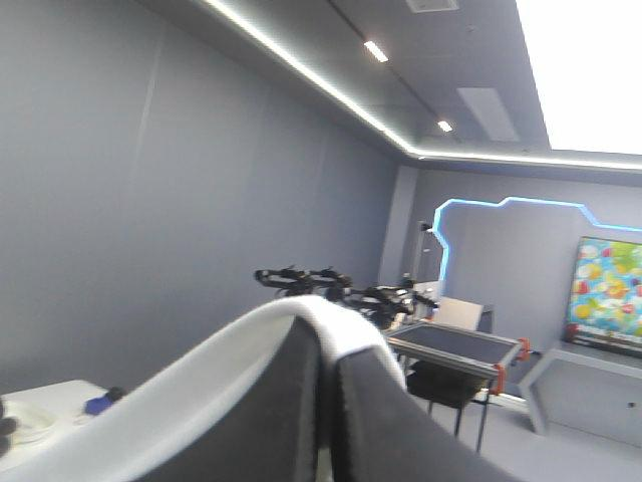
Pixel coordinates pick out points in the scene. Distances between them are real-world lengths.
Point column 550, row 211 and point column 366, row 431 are 360.6 centimeters apart.
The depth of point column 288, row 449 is 6.6 centimeters.
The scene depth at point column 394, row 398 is 8.2 centimeters.
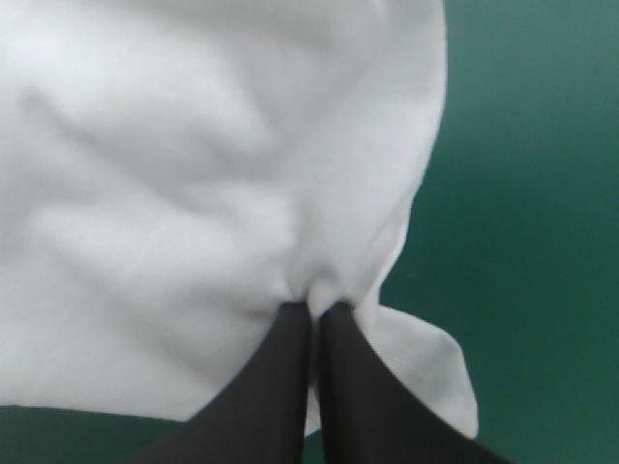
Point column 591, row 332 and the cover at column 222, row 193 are 9.2 centimeters apart.
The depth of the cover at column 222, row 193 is 10.2 centimeters.
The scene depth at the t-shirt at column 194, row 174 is 10.0 centimeters.
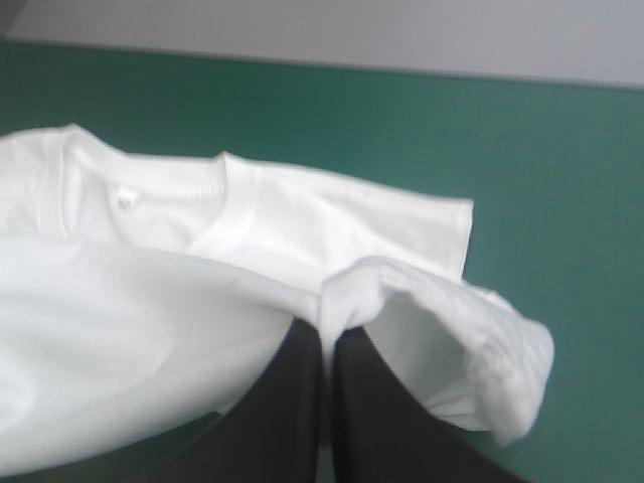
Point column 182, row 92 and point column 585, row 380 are 34.3 centimeters apart.
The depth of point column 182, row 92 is 40.4 centimeters.
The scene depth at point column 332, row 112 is 37.0 centimeters.
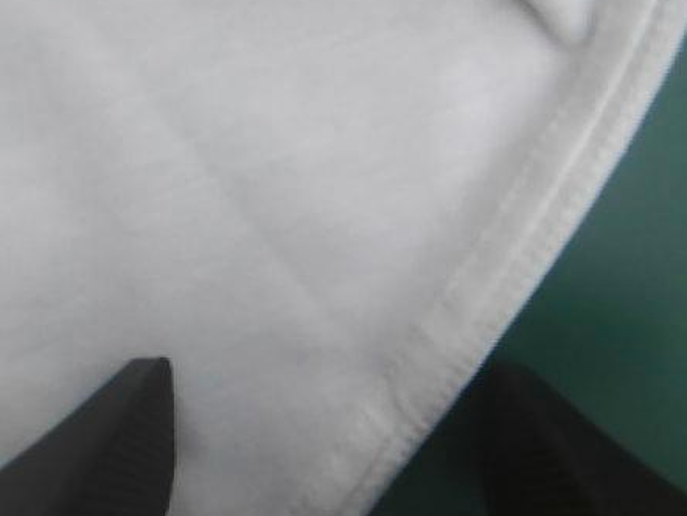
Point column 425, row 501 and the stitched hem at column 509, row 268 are 4.2 centimeters apart.
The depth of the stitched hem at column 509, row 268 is 11.4 centimeters.
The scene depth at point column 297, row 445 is 12.0 centimeters.
